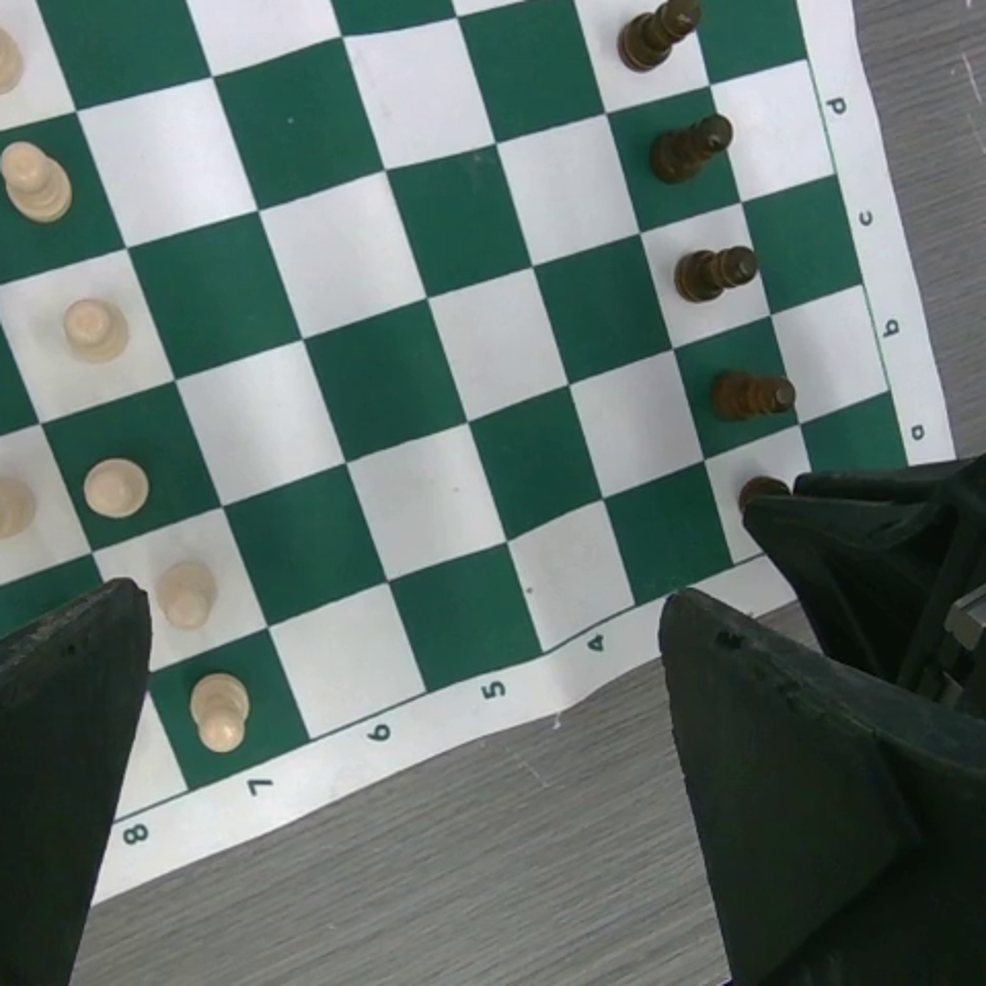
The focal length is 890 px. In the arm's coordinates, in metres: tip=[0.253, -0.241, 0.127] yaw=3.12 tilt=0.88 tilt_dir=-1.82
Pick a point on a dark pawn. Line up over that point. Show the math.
Dark pawn: at (691, 144)
Going straight down, the gripper lands at: (309, 551)
Gap right in the picture ≈ 0.107 m
Gap up in the picture ≈ 0.117 m
Picture right, in the arm's axes = (cos(yaw), sin(yaw)) = (cos(3.12), sin(3.12)) = (-1.000, 0.022)
Picture up, in the arm's axes = (-sin(yaw), cos(yaw)) = (-0.022, -1.000)
Move = gap right · picture right + gap up · picture up = 0.107 · (-1.000, 0.022) + 0.117 · (-0.022, -1.000) = (-0.110, -0.115) m
Target = tip + move = (0.253, -0.241) + (-0.110, -0.115) = (0.143, -0.356) m
Length of the move = √((-0.110)² + (-0.115)²) = 0.159 m
Lined up to begin with (within 0.02 m)? 0.159 ≥ 0.02, so no
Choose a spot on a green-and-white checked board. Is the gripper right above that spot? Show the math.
Green-and-white checked board: at (376, 231)
Going straight down, the gripper lands at: (309, 551)
Gap right in the picture ≈ 0.019 m
Gap up in the picture ≈ 0.091 m
Picture right, in the arm's axes = (cos(yaw), sin(yaw)) = (cos(3.12), sin(3.12)) = (-1.000, 0.022)
Picture up, in the arm's axes = (-sin(yaw), cos(yaw)) = (-0.022, -1.000)
Move = gap right · picture right + gap up · picture up = 0.019 · (-1.000, 0.022) + 0.091 · (-0.022, -1.000) = (-0.021, -0.091) m
Target = tip + move = (0.253, -0.241) + (-0.021, -0.091) = (0.232, -0.332) m
Length of the move = √((-0.021)² + (-0.091)²) = 0.093 m
Lined up (within 0.02 m)? 0.093 ≥ 0.02, so no
